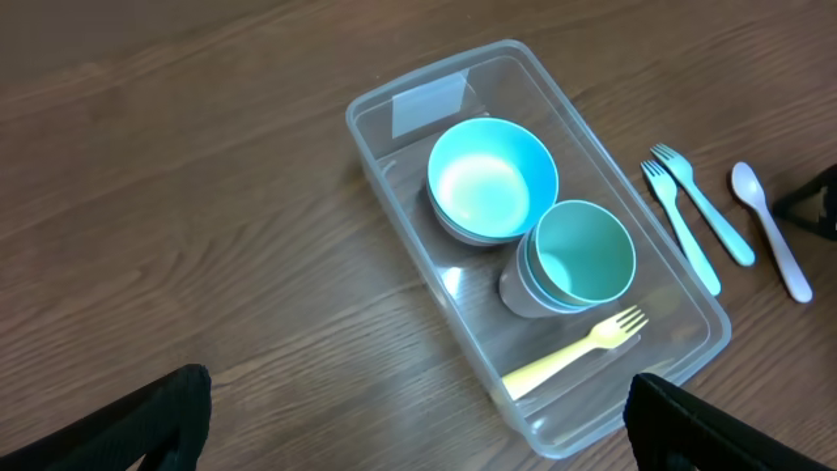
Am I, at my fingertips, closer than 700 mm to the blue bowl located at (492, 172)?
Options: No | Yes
Yes
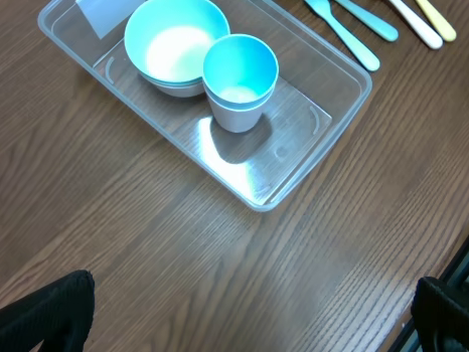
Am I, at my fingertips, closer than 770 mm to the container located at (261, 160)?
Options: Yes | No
Yes
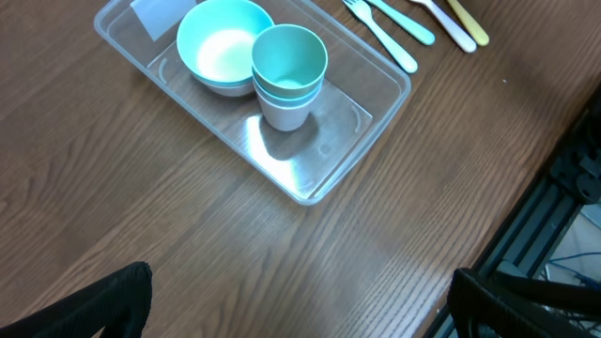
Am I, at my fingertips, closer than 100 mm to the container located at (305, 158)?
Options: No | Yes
No
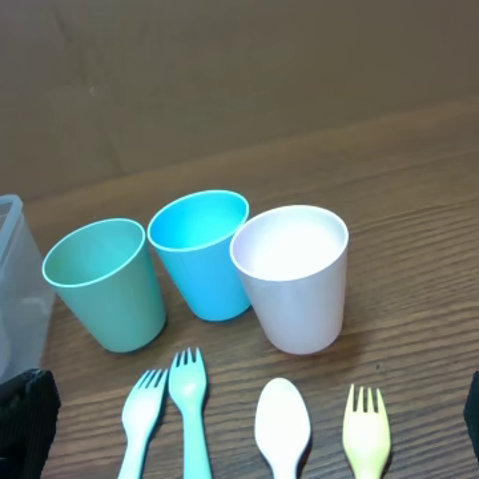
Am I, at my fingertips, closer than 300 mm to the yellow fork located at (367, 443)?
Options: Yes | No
Yes
